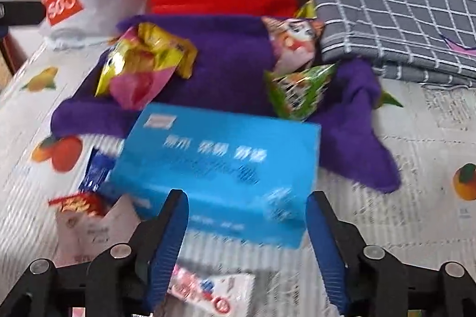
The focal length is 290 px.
left or right: which way does the blue box at column 218, row 174 go to reach the green triangular packet at column 298, row 89?
right
Which way across the photo must the green triangular packet at column 298, row 89 be dragged so that it reaches the purple cloth at column 222, row 68? Answer right or left.
left
To land on the green triangular packet at column 298, row 89, should the folded grey checked cloth at column 411, row 22 move up or down on screen?
down
